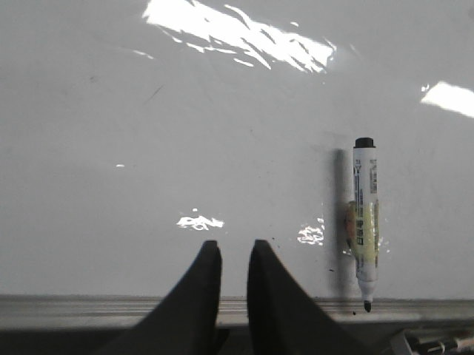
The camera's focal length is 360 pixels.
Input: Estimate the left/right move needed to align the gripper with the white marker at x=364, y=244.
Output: right by 9.5 centimeters
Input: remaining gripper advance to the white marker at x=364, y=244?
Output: 13.3 centimeters
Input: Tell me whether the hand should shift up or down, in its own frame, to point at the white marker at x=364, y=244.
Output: down
